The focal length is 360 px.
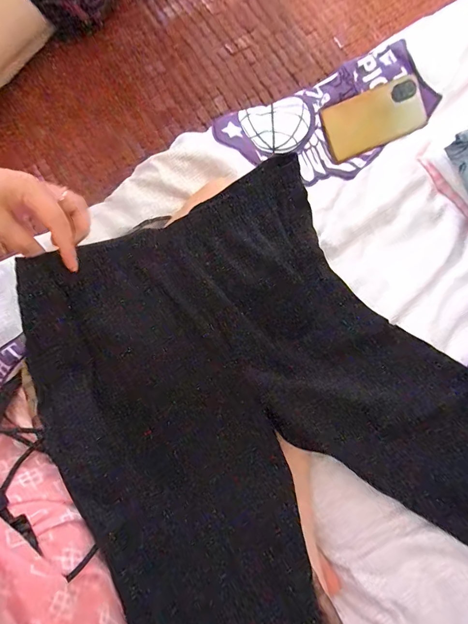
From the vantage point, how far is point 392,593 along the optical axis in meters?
0.425

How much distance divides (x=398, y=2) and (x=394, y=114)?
25.9 centimetres

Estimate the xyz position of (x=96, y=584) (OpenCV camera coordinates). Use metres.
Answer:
(-0.117, 0.232, 0.308)

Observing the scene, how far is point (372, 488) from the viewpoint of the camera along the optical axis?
0.446 meters

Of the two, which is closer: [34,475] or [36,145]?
[34,475]

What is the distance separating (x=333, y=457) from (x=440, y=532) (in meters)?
0.156

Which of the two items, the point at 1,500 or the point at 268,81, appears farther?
the point at 268,81

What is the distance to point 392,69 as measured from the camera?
0.508 meters

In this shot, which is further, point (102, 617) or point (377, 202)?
point (377, 202)

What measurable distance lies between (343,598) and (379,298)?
0.376m

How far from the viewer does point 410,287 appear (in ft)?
1.610

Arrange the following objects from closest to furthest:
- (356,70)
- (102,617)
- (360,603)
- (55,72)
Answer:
(102,617) → (360,603) → (356,70) → (55,72)

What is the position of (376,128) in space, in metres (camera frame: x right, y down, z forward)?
(0.201, -0.258, 0.508)

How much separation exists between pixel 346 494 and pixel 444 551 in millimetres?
129

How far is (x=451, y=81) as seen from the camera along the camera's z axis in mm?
515

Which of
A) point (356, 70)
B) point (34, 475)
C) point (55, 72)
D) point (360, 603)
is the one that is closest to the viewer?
point (34, 475)

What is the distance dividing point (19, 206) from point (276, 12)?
0.553 m

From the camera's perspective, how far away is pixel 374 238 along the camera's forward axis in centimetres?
50.0

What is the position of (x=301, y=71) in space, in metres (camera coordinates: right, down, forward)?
(0.109, -0.389, 0.584)

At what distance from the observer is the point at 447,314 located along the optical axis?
48.4 cm

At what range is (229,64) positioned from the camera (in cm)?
58.4

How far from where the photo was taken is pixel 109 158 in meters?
0.555

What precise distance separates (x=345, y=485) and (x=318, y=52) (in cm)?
65.2
